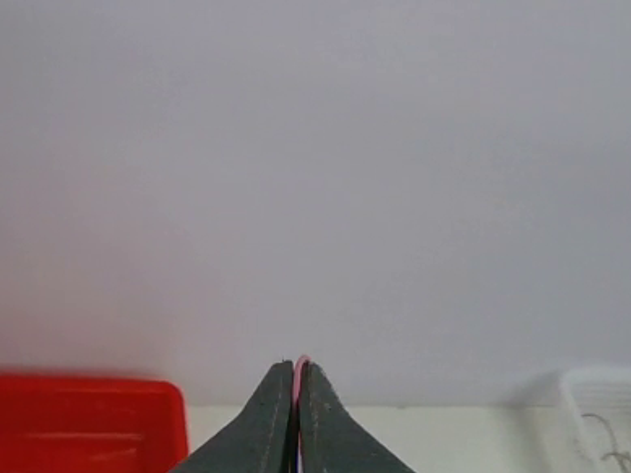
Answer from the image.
How far is pixel (398,149) from where the picture was taken? Answer: 45.7 cm
Straight-line distance, pixel (13,10) to pixel (232,449)? Answer: 31.4 cm
How far from pixel (477,0) is pixel (109,279)? Answer: 32.3 cm
Which of the two, pixel (232,449) or pixel (109,279), is further from the camera? Answer: pixel (109,279)
